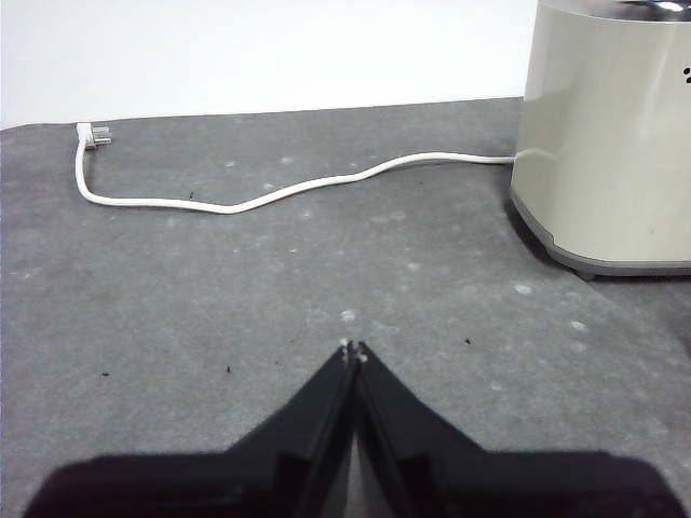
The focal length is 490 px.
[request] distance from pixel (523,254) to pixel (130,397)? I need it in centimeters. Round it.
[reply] 29 centimeters
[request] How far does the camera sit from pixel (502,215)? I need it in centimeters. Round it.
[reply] 43 centimeters
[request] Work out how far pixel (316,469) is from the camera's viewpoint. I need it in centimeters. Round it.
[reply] 8 centimeters
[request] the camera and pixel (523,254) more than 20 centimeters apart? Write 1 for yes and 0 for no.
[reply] 1
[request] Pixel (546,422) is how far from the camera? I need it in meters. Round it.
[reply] 0.25 meters
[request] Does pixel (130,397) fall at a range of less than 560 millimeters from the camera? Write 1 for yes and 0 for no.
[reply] 1
